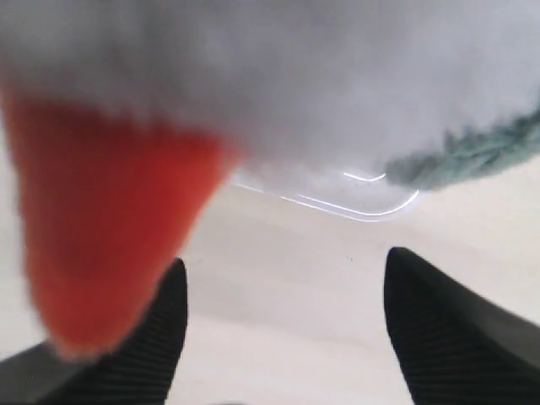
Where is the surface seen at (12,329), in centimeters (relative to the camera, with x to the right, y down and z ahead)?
(-12.5, 7.0, 20.5)

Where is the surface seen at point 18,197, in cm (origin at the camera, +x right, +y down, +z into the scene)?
(-11.4, 0.6, 19.1)

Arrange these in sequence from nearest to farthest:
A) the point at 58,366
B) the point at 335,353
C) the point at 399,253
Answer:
the point at 58,366 < the point at 399,253 < the point at 335,353

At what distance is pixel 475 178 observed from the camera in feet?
0.74

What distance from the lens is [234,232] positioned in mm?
211

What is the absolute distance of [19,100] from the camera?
0.17m

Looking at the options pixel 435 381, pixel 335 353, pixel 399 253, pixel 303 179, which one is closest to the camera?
pixel 435 381

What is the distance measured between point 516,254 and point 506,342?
0.20 metres

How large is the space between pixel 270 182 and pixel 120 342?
0.457ft

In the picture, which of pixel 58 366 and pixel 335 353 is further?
pixel 335 353

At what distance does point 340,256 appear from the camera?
0.22 m

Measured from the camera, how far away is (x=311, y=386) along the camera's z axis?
241 mm

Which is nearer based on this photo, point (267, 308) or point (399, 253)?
point (399, 253)

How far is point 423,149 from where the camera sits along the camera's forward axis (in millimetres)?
216

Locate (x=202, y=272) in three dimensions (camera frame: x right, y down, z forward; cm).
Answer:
(-3.4, 4.4, 21.4)

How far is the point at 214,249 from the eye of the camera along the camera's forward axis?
0.21m

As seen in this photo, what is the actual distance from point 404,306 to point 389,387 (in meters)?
0.17

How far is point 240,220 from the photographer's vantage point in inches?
8.28

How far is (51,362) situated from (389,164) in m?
0.18

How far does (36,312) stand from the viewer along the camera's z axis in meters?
0.20

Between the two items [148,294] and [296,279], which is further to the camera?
[296,279]

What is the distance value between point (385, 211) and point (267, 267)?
69 millimetres
